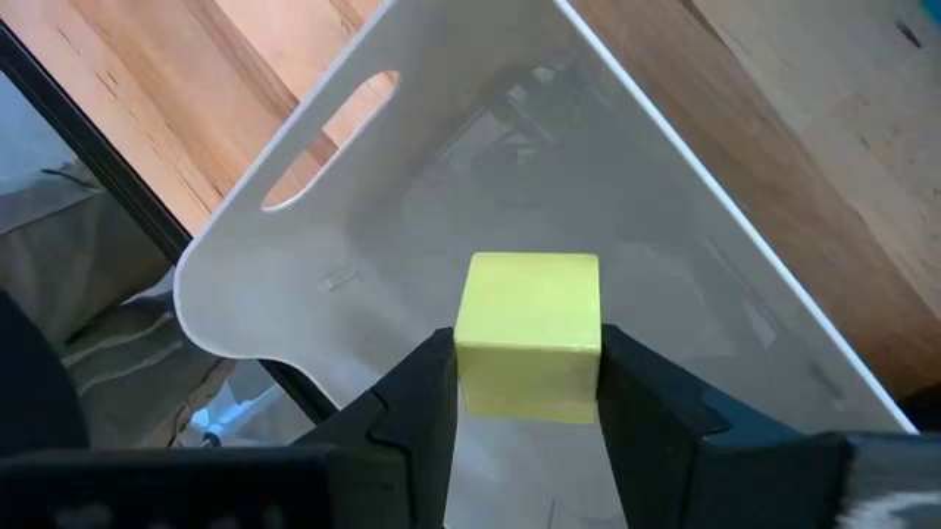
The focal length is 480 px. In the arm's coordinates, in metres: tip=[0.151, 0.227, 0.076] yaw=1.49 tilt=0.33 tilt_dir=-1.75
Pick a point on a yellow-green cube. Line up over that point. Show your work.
Yellow-green cube: pixel (530, 337)
Where the gripper would land: (527, 347)
Gap right in the picture ≈ 0.002 m
Gap up in the picture ≈ 0.008 m
Picture right, in the arm's axes = (cos(yaw), sin(yaw)) = (cos(1.49), sin(1.49)) = (0.081, 0.997)
Picture up, in the arm's axes = (-sin(yaw), cos(yaw)) = (-0.997, 0.081)
Move = gap right × picture right + gap up × picture up = 0.002 × (0.081, 0.997) + 0.008 × (-0.997, 0.081) = (-0.008, 0.003) m
Target = tip + move = (0.151, 0.227) + (-0.008, 0.003) = (0.143, 0.230) m
Length of the move = √((-0.008)² + 0.003²) = 0.009 m
Already lined up (within 0.02 m)? 0.009 < 0.02, so yes
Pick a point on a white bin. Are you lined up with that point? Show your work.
White bin: pixel (366, 162)
Where the gripper would land: (527, 347)
Gap right in the picture ≈ -0.093 m
Gap up in the picture ≈ 0.029 m
Picture right, in the arm's axes = (cos(yaw), sin(yaw)) = (cos(1.49), sin(1.49)) = (0.081, 0.997)
Picture up, in the arm's axes = (-sin(yaw), cos(yaw)) = (-0.997, 0.081)
Move = gap right × picture right + gap up × picture up = -0.093 × (0.081, 0.997) + 0.029 × (-0.997, 0.081) = (-0.036, -0.090) m
Target = tip + move = (0.151, 0.227) + (-0.036, -0.090) = (0.115, 0.137) m
Length of the move = √((-0.036)² + (-0.090)²) = 0.097 m
Lined up (within 0.02 m)? 0.097 ≥ 0.02, so no
